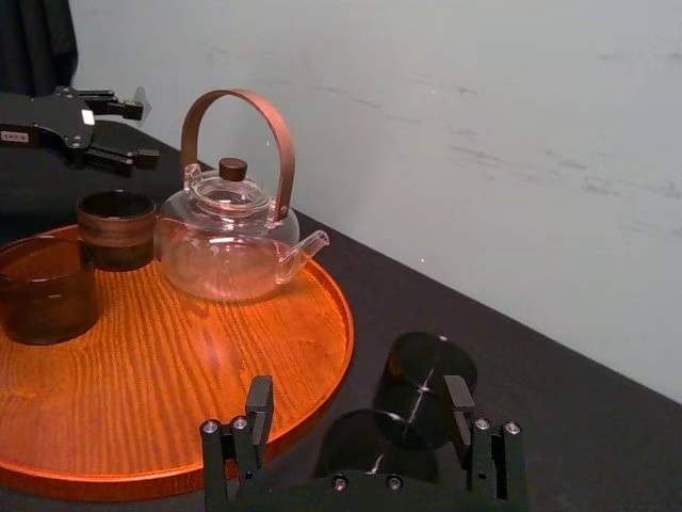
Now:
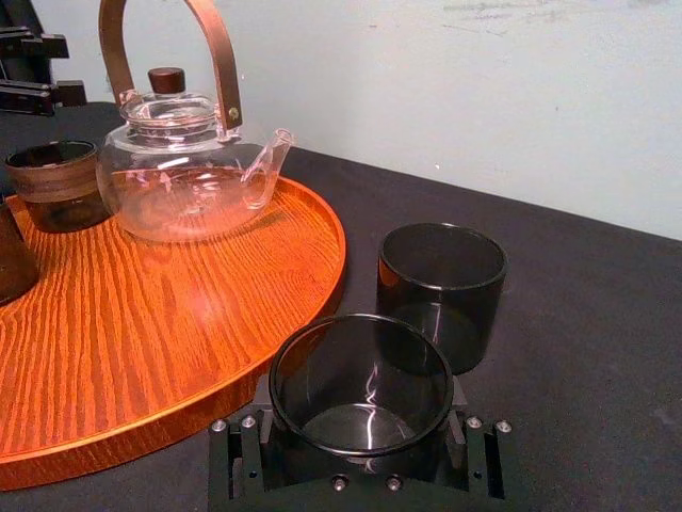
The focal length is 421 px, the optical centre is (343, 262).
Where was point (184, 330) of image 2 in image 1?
[228, 384]
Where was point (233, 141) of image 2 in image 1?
[276, 228]
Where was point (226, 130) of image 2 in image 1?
[275, 221]
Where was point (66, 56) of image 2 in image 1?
[138, 118]
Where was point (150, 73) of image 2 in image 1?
[220, 162]
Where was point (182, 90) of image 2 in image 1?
[242, 179]
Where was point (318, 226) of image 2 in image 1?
[327, 303]
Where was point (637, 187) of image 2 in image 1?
[571, 313]
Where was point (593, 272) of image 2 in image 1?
[531, 378]
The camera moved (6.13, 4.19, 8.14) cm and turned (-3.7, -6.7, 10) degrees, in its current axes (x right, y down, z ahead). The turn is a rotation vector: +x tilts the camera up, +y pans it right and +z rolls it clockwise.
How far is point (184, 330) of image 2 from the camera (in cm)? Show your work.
Match in image 1: (228, 384)
Lens distortion: small
Without the rotation = (228, 384) rotated by (3.7, 6.7, -10) degrees = (300, 366)
Shift in x = 300 − 184 = 116 px
Pixels from centre = 300 − 343 = -43 px
Depth = (focal length × move right − pixels from centre × move ahead) ÷ shift = (421 × 6.13 − (-43) × 8.14) ÷ 116 = (2580.73 − (-350.02)) ÷ 116 = 2930.75 ÷ 116 = 25.3 cm
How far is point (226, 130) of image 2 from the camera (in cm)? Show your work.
Match in image 1: (275, 221)
Lens distortion: small
Without the rotation = (275, 221) rotated by (3.7, 6.7, -10) degrees = (316, 202)
Shift in x = 316 − 226 = 90 px
Pixels from centre = 316 − 343 = -27 px
Depth = (focal length × move right − pixels from centre × move ahead) ÷ shift = (421 × 6.13 − (-27) × 8.14) ÷ 90 = (2580.73 − (-219.78)) ÷ 90 = 2800.51 ÷ 90 = 31.1 cm
